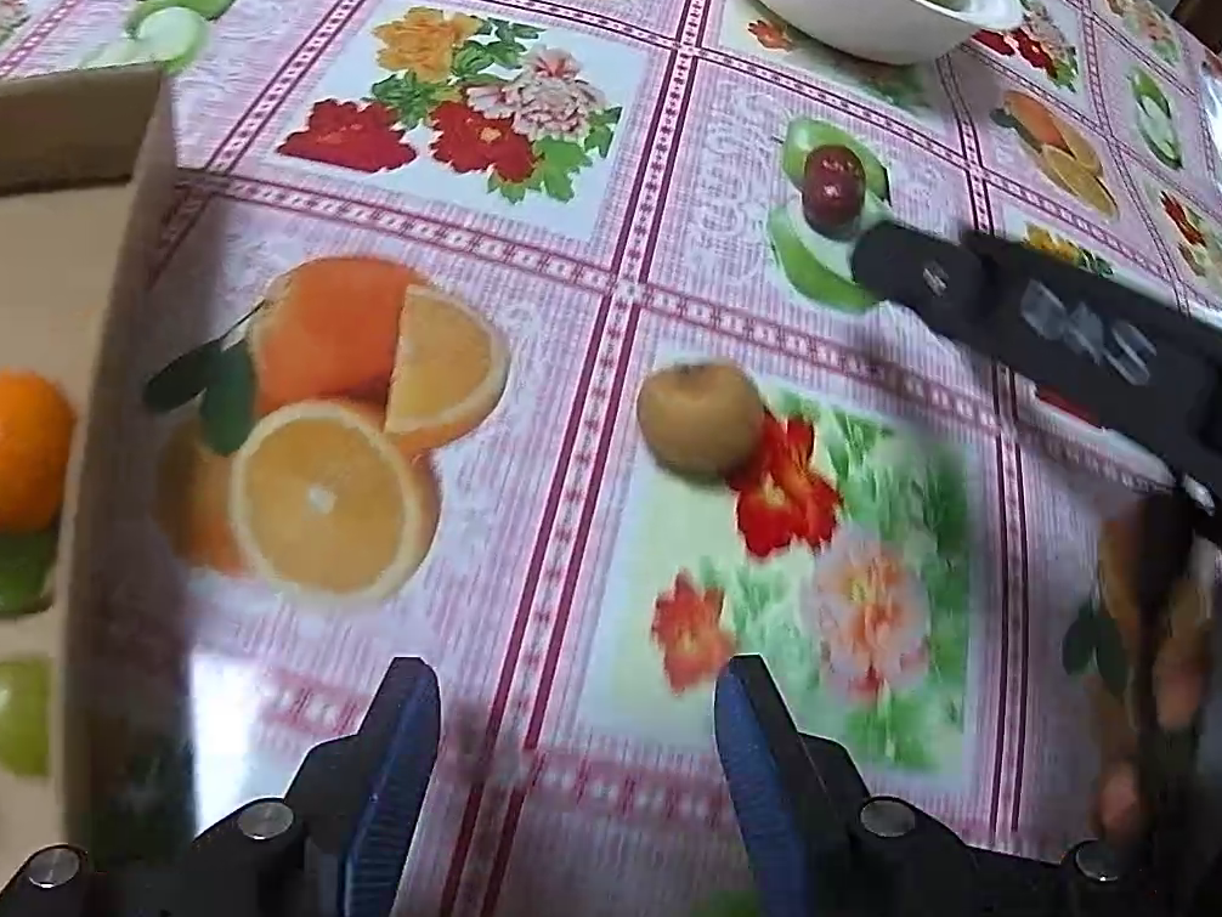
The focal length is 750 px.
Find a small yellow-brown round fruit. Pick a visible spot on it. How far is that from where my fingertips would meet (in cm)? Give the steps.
Where the fingertips would meet: at (574, 677), depth: about 13.1 cm
Small yellow-brown round fruit: at (703, 412), depth: about 15.5 cm
Ahead = object depth - fingertip depth = 15.5 - 13.1 = 2.4 cm
Right of the fingertips: about 2.7 cm
Down from the fingertips: about -4.9 cm
Straight-line distance = sqrt(ahead^2 + right^2 + down^2) = sqrt(2.4^2 + 2.7^2 + (-4.9)^2) = 6.1 cm
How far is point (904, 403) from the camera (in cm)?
19.6
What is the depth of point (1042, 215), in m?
0.25
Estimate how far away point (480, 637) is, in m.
0.15
